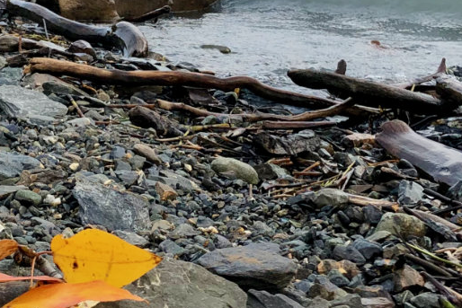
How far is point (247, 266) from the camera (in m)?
0.912
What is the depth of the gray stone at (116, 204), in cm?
107.2
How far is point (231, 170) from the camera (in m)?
1.460
